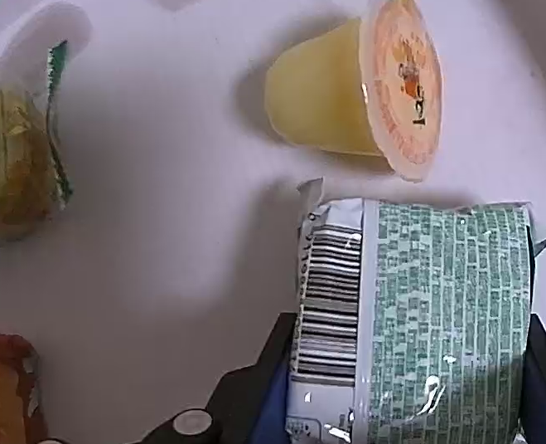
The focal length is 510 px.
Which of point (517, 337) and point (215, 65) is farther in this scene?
point (215, 65)

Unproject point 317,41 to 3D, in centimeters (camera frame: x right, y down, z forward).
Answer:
(0.9, -4.2, 11.5)

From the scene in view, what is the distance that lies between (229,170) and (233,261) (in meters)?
0.03

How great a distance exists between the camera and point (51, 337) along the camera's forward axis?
0.543ft

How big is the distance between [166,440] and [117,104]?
4.85 inches

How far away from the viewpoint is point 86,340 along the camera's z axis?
16.0 centimetres

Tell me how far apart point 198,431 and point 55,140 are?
11.4 cm

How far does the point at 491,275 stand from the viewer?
9.8 cm

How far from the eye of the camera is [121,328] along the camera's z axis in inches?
6.16

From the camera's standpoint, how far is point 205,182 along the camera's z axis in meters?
0.15

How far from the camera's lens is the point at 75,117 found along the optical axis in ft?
0.57

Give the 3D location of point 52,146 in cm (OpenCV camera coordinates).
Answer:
(-7.2, -2.2, 15.3)

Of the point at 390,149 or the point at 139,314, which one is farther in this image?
the point at 139,314

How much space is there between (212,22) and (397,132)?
3.42 inches

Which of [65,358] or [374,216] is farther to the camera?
[65,358]

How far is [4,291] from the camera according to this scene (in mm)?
175

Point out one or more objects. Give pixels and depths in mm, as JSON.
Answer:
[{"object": "green-patterned packet", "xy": [436, 338], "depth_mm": 96}]

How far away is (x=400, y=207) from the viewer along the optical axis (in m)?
0.11
